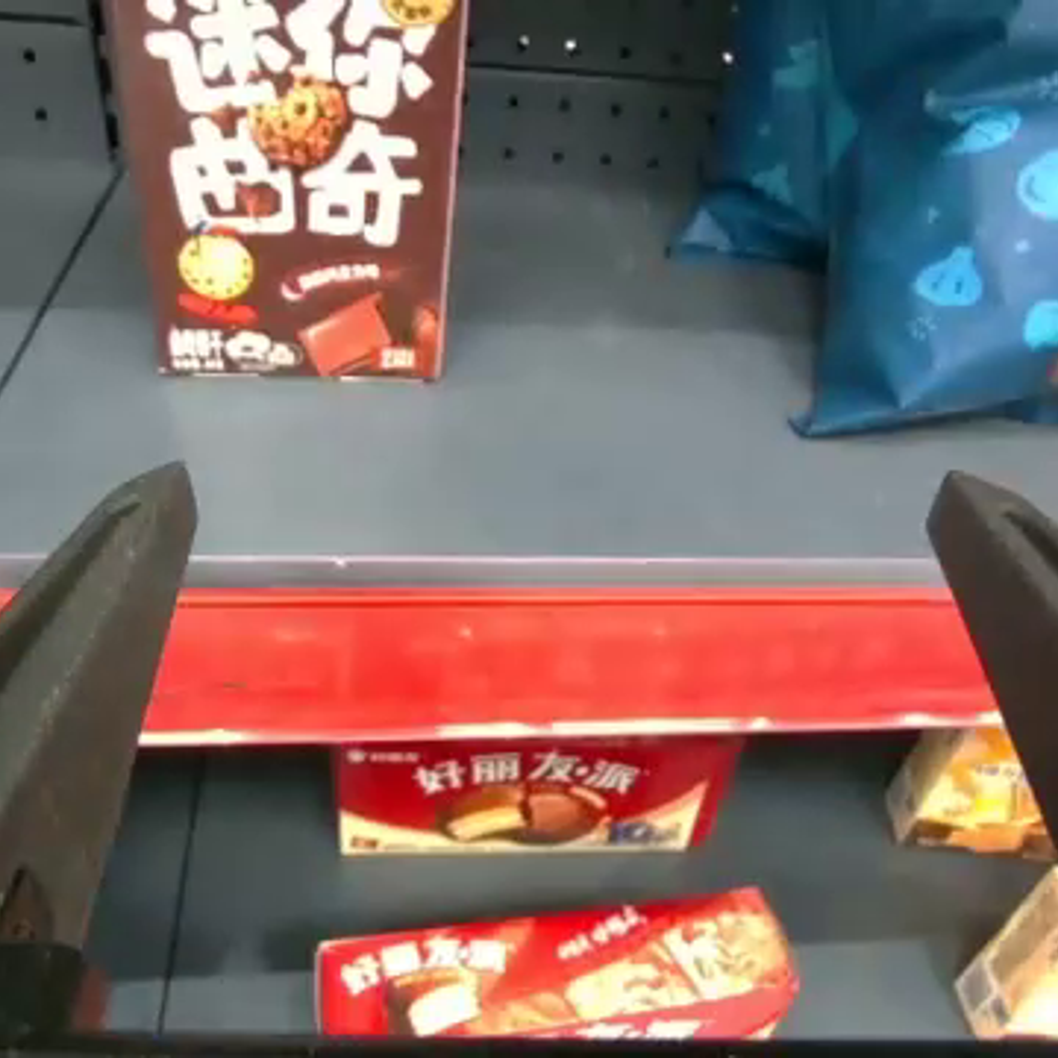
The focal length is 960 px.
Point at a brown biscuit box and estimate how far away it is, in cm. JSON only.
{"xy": [286, 92], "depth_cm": 25.7}
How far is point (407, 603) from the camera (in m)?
0.246
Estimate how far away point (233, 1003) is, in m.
0.580
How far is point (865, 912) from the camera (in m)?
0.653
